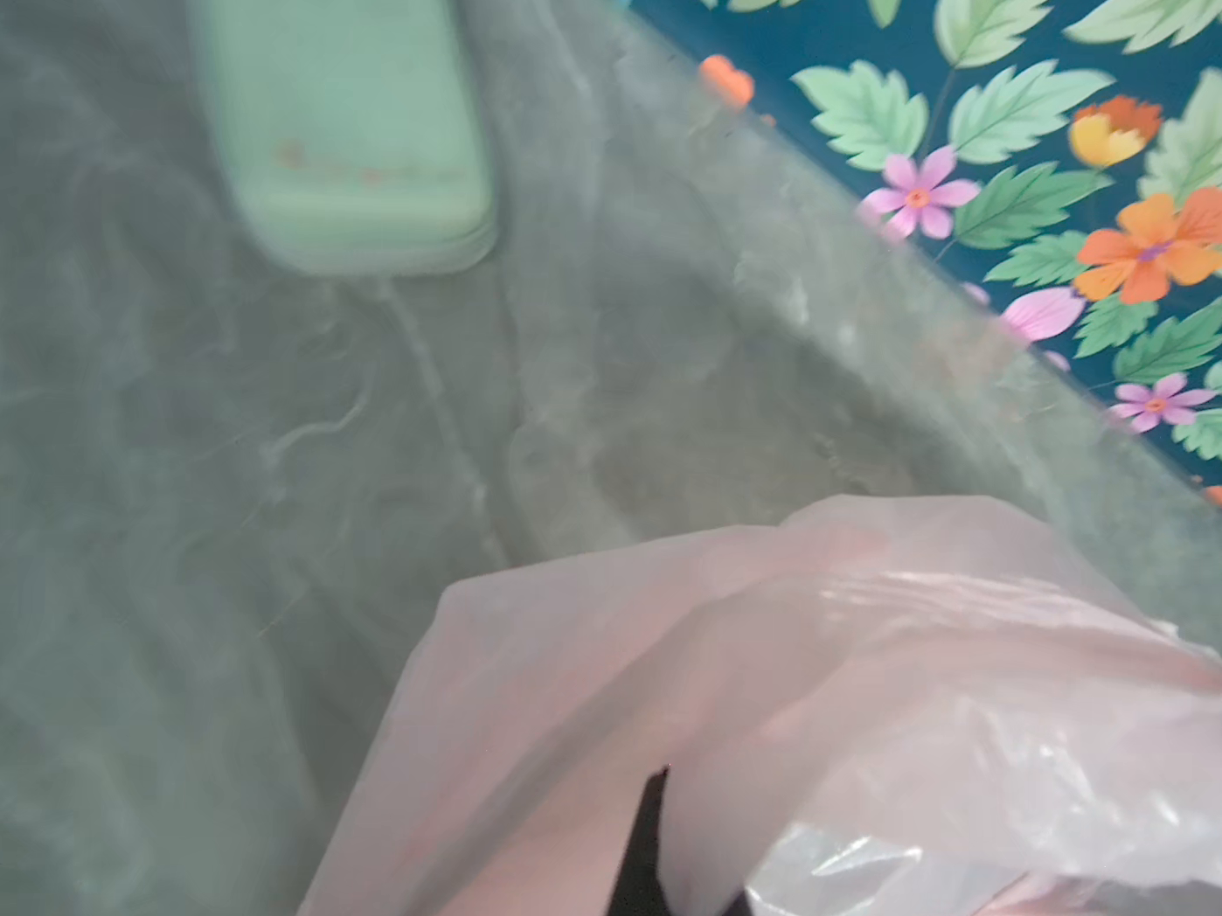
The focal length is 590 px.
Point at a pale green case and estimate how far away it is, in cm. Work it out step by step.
Pixel: (329, 53)
Edges: (213, 125), (469, 79)
Apparent size = sqrt((469 - 213)^2 + (125 - 79)^2) = 260 px
Physical size: about 7.5 cm
Distance = focal length * physical size / apparent size = 590 * 7.5 / 260 = 17.0 cm
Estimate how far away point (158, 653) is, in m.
0.158
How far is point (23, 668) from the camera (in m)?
0.146
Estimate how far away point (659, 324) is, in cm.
25.7
